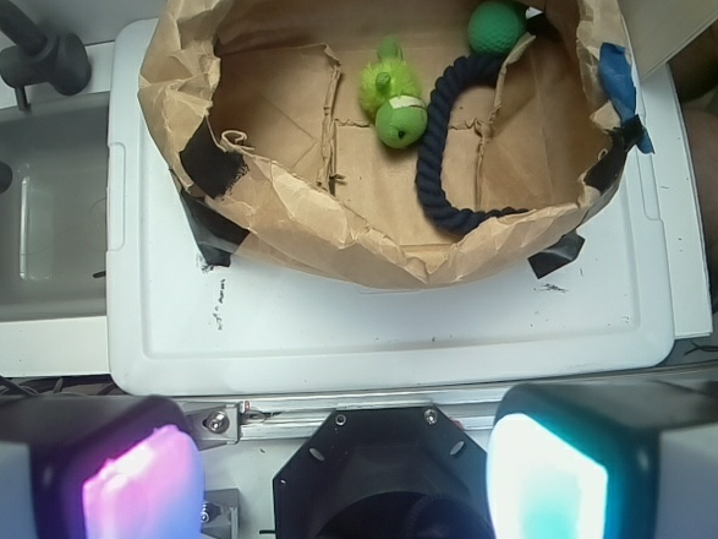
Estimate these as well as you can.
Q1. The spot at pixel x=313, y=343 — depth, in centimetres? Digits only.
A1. 28.6

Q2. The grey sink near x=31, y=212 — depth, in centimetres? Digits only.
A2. 36.4

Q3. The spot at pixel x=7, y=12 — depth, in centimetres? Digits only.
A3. 24.3

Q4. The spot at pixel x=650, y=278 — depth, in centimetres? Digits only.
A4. 29.1

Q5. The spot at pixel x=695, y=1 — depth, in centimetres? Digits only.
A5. 23.7

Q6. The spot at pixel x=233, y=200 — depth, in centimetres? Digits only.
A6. 17.8

